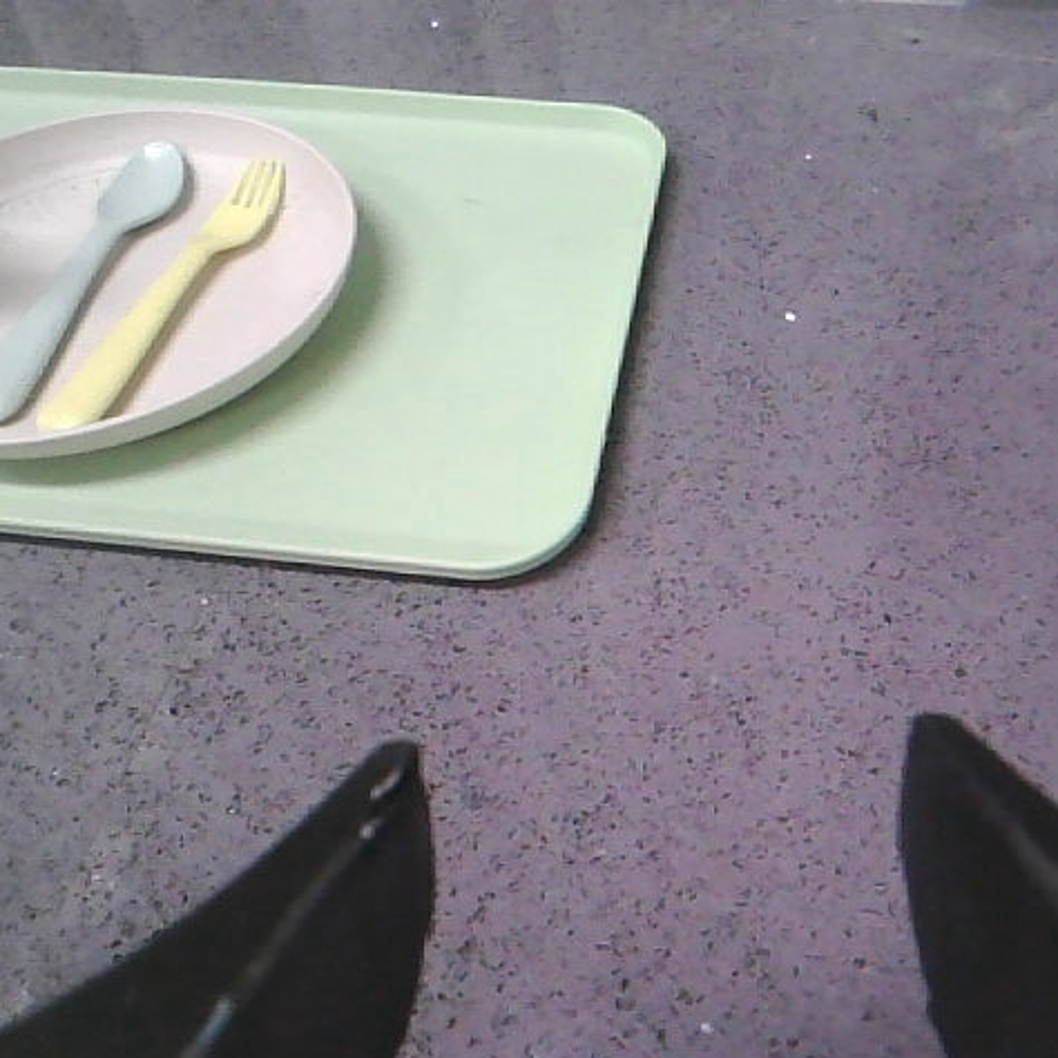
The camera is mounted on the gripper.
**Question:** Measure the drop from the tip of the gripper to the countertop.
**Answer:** The drop is 6.9 in.

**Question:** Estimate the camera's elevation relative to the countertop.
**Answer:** It's 11.3 in up.

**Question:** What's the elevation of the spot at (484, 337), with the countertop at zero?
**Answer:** It's 0.0 in up.

